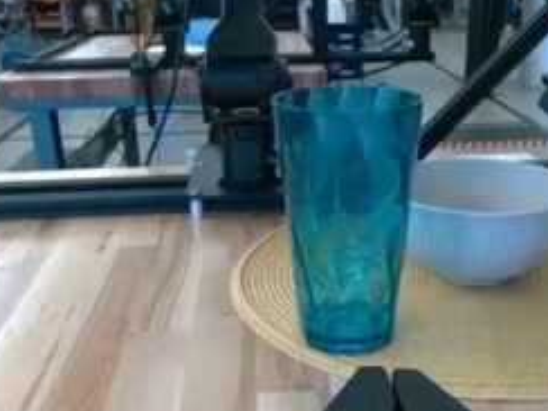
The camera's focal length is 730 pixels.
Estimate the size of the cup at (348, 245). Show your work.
Real size ~ 17.1 cm
Edges: (348, 88), (348, 353)
Size in pixels = 353 - 88 = 265 px
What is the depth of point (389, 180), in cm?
43.2
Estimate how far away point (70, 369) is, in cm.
47.2
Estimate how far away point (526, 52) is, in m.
0.739
